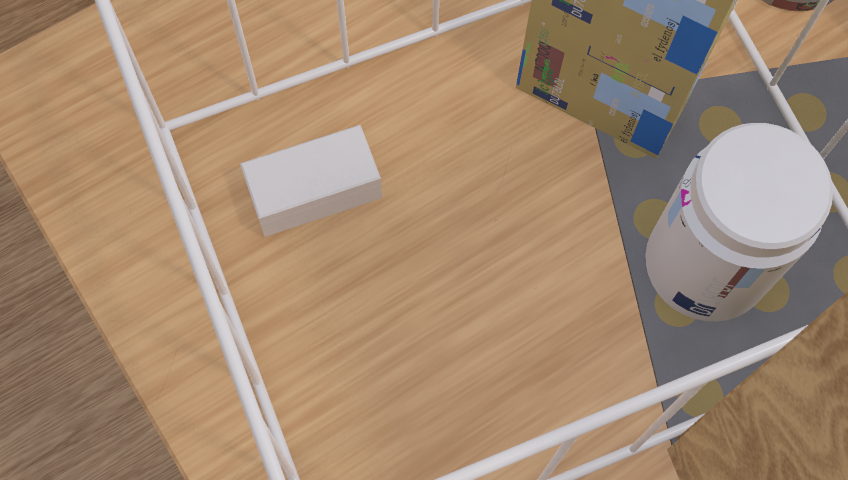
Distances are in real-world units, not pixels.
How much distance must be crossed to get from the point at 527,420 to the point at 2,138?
31.4 cm

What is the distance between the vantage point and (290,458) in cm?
56.5

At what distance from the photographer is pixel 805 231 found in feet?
1.626

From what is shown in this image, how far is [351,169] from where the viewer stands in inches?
23.27

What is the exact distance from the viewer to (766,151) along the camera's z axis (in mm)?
508

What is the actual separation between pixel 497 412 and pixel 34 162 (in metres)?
0.276

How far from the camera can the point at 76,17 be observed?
25.75 inches

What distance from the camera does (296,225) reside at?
0.608m

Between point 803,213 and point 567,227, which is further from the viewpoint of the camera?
point 567,227

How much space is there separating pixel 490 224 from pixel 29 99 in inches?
10.14

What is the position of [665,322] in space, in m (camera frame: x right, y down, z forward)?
(0.122, 0.042, 0.595)

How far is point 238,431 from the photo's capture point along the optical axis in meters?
0.577

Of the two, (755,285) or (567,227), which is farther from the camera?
(567,227)

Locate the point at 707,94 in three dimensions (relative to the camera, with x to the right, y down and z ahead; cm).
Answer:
(15.4, -7.9, 63.9)

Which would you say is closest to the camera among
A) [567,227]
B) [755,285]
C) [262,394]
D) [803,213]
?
[803,213]

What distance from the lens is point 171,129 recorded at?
62.5cm

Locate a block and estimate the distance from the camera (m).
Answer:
(312,180), 0.589 m

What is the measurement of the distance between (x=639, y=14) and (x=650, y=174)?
0.125m
